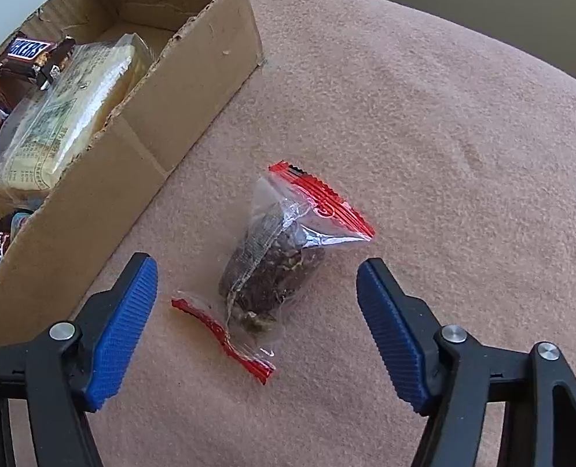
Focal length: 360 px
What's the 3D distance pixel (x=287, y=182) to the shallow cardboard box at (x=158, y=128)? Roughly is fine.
6 cm
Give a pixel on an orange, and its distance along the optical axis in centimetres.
Orange not found
